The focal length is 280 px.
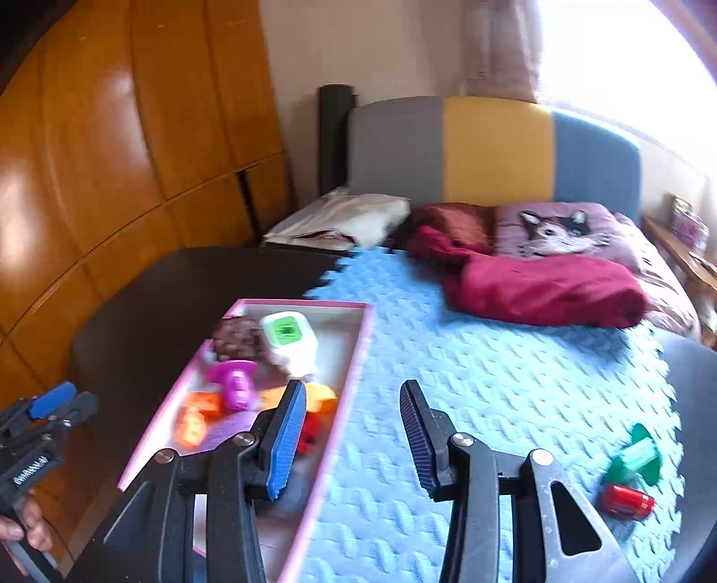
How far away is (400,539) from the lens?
0.151m

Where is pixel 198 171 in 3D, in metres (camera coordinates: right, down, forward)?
(-0.619, -0.569, 0.874)

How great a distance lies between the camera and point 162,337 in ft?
1.341

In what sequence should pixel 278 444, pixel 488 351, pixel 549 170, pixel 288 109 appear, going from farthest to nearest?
pixel 288 109 > pixel 549 170 > pixel 488 351 > pixel 278 444

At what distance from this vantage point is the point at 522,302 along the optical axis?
0.299m

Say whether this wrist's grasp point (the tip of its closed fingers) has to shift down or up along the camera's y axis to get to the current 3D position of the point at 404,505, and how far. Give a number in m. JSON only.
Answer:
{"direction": "down", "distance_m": 0.112}

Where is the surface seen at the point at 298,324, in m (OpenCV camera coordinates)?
(-0.057, 0.012, 0.288)

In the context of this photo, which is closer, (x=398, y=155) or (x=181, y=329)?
(x=181, y=329)

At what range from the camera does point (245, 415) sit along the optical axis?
22.3 cm

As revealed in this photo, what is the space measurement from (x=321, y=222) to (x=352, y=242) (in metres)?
0.164

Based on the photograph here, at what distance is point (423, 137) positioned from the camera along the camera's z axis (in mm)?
782

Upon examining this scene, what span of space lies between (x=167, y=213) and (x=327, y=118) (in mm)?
751

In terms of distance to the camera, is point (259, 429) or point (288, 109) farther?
point (288, 109)

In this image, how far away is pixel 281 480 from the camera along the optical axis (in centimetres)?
7.1

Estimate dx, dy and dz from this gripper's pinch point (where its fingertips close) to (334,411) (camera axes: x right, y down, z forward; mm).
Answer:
(-18, 53, 113)

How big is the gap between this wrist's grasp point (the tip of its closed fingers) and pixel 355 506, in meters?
0.124

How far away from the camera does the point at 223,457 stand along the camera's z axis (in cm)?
6.5

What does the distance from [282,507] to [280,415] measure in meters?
0.153

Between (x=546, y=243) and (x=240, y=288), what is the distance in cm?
69.5

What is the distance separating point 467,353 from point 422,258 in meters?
0.211

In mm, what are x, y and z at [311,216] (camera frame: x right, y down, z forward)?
(-124, -290, 790)

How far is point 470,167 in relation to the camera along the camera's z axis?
754mm

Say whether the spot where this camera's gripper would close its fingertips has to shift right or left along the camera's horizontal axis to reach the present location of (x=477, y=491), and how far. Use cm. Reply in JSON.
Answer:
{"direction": "right", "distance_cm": 3.0}

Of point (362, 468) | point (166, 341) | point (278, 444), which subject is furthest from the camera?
point (166, 341)

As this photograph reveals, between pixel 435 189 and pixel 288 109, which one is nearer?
pixel 435 189

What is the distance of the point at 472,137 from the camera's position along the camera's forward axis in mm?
703

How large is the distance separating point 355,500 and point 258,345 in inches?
7.42
